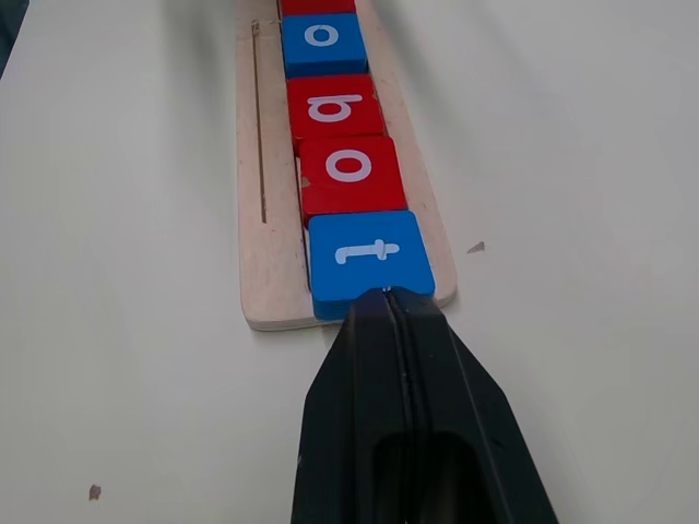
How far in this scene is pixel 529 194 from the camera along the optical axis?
14.5 cm

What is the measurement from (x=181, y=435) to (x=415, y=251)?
77 mm

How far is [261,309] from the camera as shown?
117 mm

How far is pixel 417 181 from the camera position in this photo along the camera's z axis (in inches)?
5.59

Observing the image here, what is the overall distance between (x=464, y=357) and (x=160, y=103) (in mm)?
148

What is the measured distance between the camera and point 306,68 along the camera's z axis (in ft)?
0.511

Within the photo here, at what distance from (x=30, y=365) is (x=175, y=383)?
0.041m

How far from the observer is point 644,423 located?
0.111m

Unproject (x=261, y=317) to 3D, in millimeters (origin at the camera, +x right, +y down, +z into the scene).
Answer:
(-22, 15, 116)

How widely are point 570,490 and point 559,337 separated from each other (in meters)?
0.039

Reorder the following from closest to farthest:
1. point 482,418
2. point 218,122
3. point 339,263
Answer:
point 482,418
point 339,263
point 218,122

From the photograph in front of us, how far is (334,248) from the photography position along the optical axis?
0.117 m

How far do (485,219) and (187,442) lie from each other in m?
0.108

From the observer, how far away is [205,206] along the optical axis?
0.140m

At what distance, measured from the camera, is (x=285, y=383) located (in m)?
0.114

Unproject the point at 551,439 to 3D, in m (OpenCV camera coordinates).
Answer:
(0.052, 0.045, 0.108)

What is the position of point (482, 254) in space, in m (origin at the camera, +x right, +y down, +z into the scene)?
(0.043, -0.002, 0.133)

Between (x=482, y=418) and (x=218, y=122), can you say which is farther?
(x=218, y=122)

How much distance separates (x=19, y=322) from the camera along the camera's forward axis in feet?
0.399

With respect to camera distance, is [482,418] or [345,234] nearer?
[482,418]

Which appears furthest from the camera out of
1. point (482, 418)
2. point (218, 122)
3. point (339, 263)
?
point (218, 122)

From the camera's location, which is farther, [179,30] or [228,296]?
[179,30]

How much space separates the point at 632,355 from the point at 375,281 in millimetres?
76
